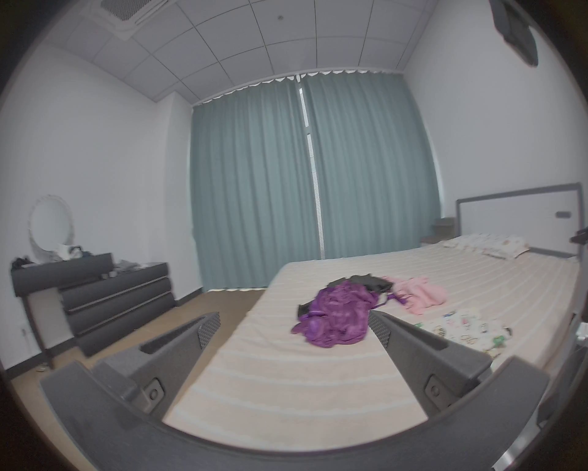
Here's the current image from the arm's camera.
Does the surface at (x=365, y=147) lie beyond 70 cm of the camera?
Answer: Yep.
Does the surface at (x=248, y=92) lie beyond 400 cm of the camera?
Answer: Nope.
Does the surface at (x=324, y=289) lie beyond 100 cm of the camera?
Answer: Nope.
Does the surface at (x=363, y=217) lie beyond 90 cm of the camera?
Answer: Yep.
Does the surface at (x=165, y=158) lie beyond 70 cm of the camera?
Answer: Yep.
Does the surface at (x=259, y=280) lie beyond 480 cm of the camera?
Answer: Nope.
